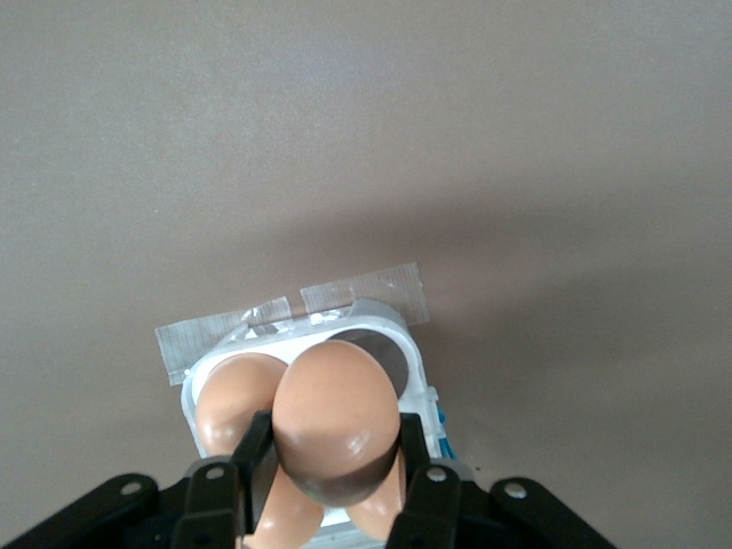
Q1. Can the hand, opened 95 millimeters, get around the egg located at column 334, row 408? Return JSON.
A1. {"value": true}

